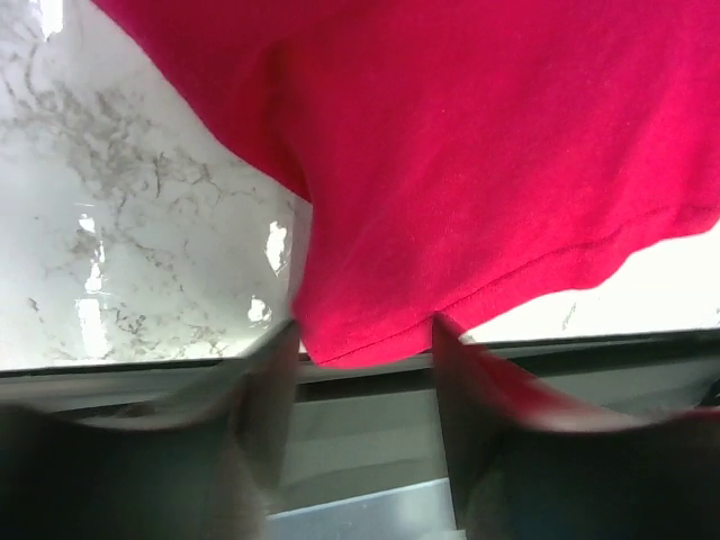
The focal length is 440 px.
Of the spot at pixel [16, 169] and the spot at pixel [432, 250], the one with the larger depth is the spot at pixel [432, 250].
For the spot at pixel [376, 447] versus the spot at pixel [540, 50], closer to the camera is the spot at pixel [540, 50].
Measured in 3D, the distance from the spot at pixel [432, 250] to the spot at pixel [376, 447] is 15 cm.
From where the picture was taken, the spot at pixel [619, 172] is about 14 cm away.
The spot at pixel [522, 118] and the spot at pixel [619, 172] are 5 cm apart.
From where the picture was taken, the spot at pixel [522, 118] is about 11 cm away.
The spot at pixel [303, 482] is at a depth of 24 cm.
